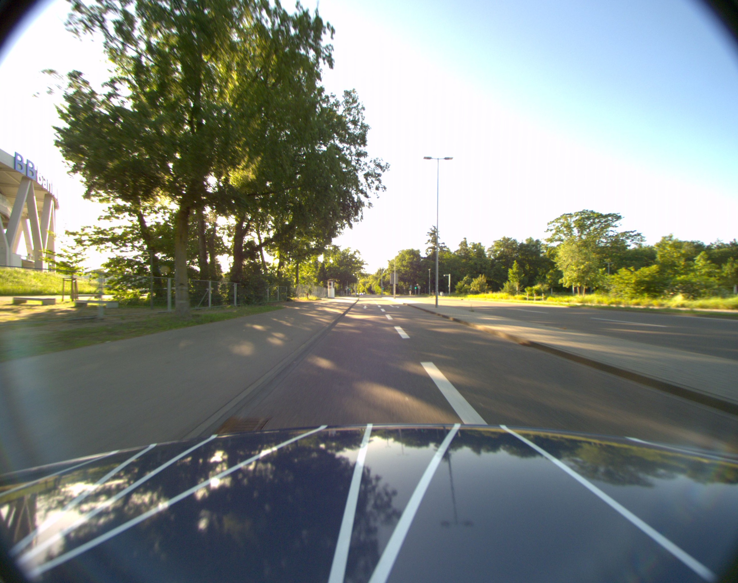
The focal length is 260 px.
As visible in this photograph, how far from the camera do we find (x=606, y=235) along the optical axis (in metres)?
67.0

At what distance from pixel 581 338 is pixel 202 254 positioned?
976 inches

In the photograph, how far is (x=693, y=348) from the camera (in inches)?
252

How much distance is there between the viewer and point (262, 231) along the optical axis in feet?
39.1

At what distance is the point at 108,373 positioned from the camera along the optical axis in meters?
4.90

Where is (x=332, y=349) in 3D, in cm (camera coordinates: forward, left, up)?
(780, 115, -166)

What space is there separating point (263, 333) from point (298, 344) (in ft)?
8.52

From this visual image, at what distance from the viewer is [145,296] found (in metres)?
21.6

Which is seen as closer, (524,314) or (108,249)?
(524,314)

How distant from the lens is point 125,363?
555 cm

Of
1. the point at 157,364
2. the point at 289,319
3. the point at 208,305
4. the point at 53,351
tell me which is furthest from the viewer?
the point at 208,305

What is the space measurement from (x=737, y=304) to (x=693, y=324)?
34.9ft

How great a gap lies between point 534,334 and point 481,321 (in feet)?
11.9

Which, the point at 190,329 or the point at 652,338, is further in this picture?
the point at 190,329

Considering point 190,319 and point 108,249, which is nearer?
point 190,319

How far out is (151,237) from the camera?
22.0 m

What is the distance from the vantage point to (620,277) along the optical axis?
22.3 meters

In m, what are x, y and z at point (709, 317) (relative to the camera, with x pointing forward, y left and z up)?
(11.05, -14.47, -0.98)

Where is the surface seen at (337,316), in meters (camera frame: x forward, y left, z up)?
(16.98, 2.17, -1.42)

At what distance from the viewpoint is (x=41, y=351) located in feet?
19.8

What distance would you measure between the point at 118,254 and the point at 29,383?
982 inches

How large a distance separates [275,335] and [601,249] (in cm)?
8594

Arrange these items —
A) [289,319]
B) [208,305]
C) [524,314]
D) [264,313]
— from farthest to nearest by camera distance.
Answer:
1. [208,305]
2. [264,313]
3. [524,314]
4. [289,319]
